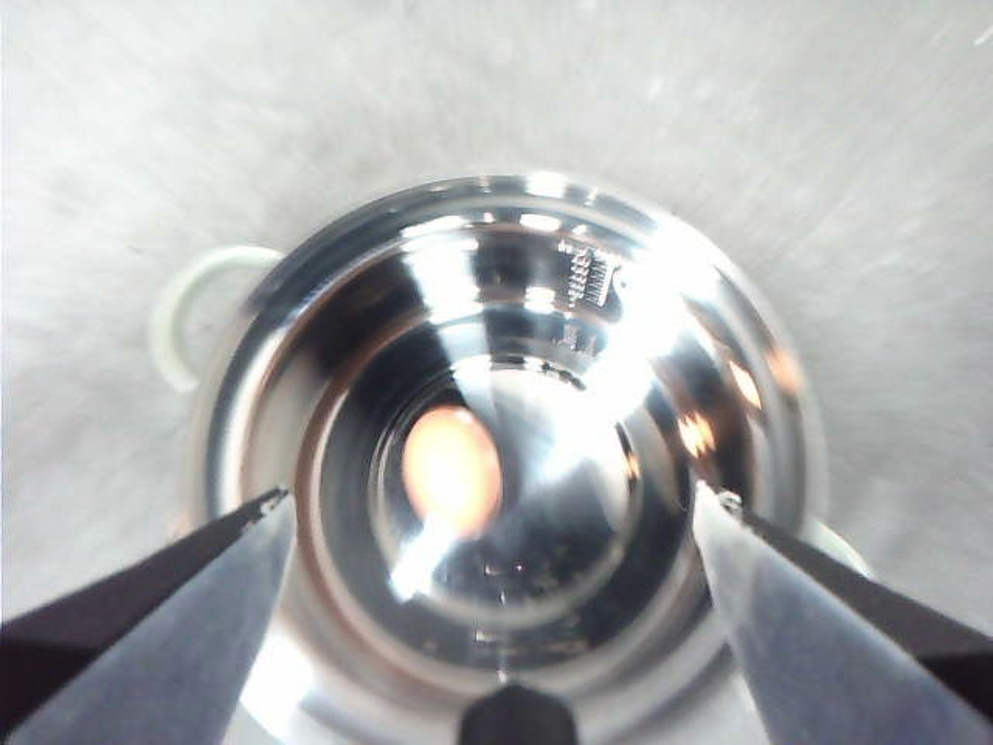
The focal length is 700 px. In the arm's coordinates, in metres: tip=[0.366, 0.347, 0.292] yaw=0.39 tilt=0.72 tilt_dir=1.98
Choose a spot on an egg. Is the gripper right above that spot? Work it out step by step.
Egg: at (452, 469)
Spot straight below the gripper: (513, 592)
Gap right in the image ~ -0.030 m
Gap up in the image ~ 0.057 m
Image right, in the arm's axes = (cos(yaw), sin(yaw)) = (cos(0.39), sin(0.39)) = (0.925, 0.380)
Image up, in the arm's axes = (-sin(yaw), cos(yaw)) = (-0.380, 0.925)
Move = gap right * image right + gap up * image up = -0.030 * (0.925, 0.380) + 0.057 * (-0.380, 0.925) = (-0.049, 0.041) m
Target = tip + move = (0.366, 0.347) + (-0.049, 0.041) = (0.317, 0.388) m
Distance to move = sqrt((-0.049)**2 + 0.041**2) = 0.064 m
Lined up (within 0.02 m)? 0.064 >= 0.02, so no
